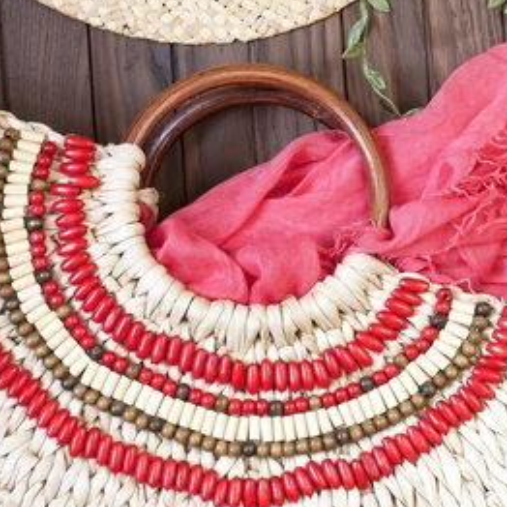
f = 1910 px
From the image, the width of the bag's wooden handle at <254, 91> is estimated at 118 millimetres.
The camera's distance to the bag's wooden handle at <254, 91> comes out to 1025 millimetres.
